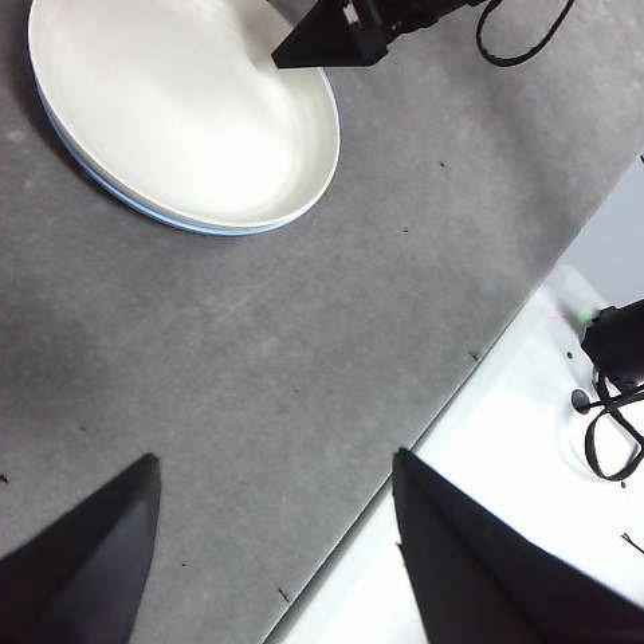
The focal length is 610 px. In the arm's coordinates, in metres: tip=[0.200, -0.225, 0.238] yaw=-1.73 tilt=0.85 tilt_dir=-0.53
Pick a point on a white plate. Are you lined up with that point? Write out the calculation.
White plate: pixel (168, 97)
Spot straight below the gripper: (116, 546)
Error right in the picture ≈ 0.001 m
Error up in the picture ≈ 0.275 m
Picture right, in the arm's axes = (cos(yaw), sin(yaw)) = (cos(-1.73), sin(-1.73)) = (-0.159, -0.987)
Picture up, in the arm's axes = (-sin(yaw), cos(yaw)) = (0.987, -0.159)
Move = error right × picture right + error up × picture up = 0.001 × (-0.159, -0.987) + 0.275 × (0.987, -0.159) = (0.271, -0.045) m
Goal = tip + move = (0.200, -0.225) + (0.271, -0.045) = (0.471, -0.270) m
Distance to move = √(0.271² + (-0.045)²) = 0.275 m
Lined up (within 0.02 m)? 0.275 ≥ 0.02, so no
